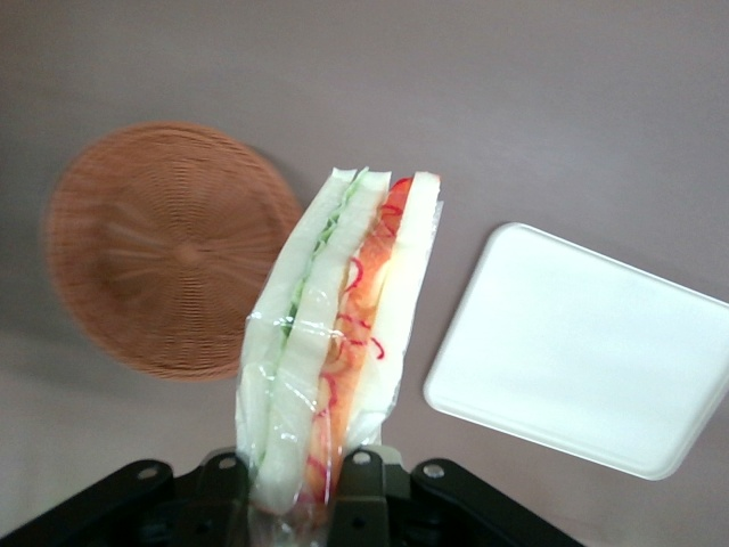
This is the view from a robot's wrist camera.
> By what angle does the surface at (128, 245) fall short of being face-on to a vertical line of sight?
1 deg
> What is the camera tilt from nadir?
13 deg
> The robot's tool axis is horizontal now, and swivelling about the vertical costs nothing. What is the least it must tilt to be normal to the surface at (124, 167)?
31 deg
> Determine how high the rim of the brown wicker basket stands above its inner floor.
42 millimeters
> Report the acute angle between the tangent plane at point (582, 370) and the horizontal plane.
0 deg
